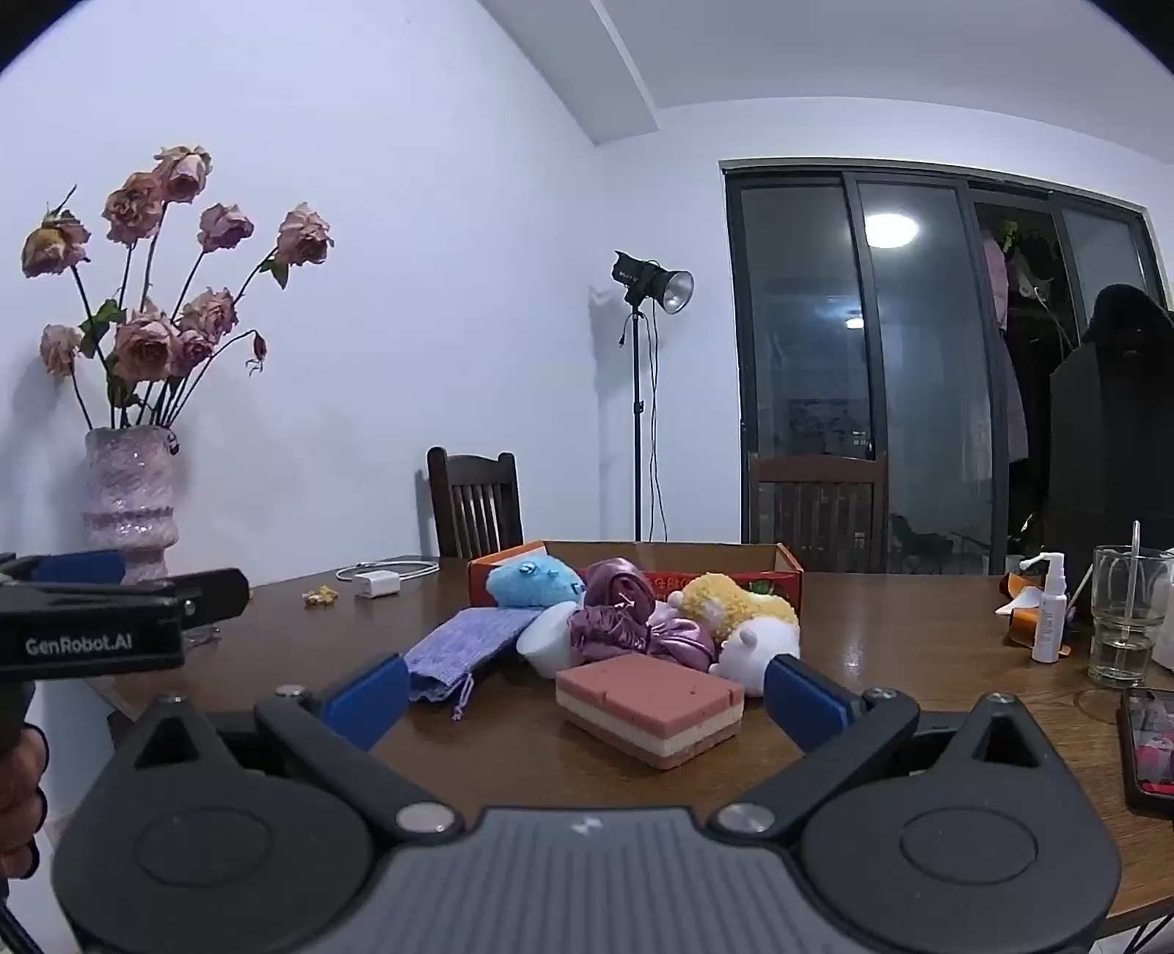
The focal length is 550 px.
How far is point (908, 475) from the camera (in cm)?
202.8
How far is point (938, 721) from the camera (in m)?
0.078
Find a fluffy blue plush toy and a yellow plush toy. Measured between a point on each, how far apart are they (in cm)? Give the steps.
Fluffy blue plush toy: at (540, 581), depth ≈ 45.6 cm
Yellow plush toy: at (711, 601), depth ≈ 42.4 cm
Difference across the image ≈ 13.8 cm
Depth difference = 45.6 − 42.4 = 3.2 cm
Straight-line distance = √(difference across the image² + depth difference²) = √(13.8² + 3.2²) = 14.2 cm
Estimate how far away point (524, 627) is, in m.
0.441
